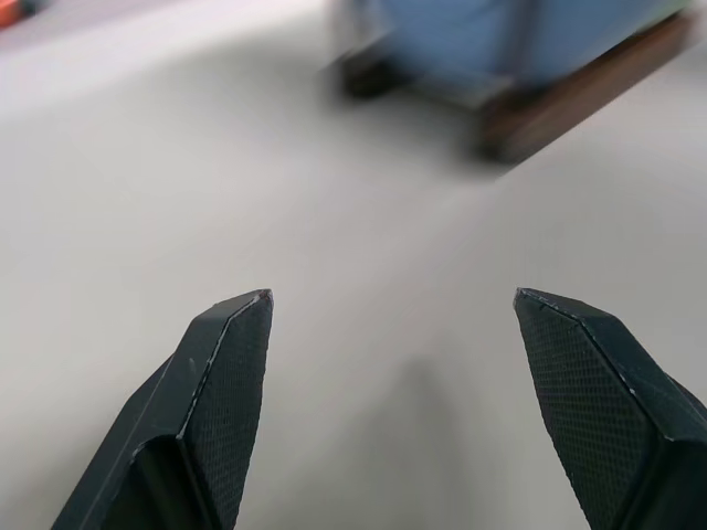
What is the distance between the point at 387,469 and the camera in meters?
0.096

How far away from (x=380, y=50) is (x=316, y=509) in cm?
21.2

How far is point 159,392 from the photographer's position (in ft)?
0.208

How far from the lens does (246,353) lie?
0.271ft

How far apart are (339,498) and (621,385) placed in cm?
5.8

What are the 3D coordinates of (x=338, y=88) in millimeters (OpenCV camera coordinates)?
(-9, -102, 247)

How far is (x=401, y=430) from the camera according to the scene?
4.07 inches

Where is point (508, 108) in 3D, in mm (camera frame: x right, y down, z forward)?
(64, -67, 182)

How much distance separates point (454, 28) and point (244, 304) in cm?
15.5

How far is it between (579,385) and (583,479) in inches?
0.63

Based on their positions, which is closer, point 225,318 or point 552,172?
point 225,318

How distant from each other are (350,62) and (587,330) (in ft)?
0.641

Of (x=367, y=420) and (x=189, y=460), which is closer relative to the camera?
(x=189, y=460)

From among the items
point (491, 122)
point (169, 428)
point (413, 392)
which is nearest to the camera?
point (169, 428)

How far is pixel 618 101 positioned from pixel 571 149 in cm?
5.6

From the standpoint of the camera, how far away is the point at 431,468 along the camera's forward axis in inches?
3.76

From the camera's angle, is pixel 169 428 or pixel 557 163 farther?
pixel 557 163

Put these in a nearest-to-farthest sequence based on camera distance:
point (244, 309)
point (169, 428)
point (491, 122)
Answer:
point (169, 428), point (244, 309), point (491, 122)

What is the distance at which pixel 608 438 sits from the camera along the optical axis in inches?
2.65

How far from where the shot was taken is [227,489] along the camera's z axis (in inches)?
2.74

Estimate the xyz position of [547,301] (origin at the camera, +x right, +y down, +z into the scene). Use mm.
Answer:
(39, 7, 88)

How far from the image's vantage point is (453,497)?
90 mm

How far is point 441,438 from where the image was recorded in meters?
0.101
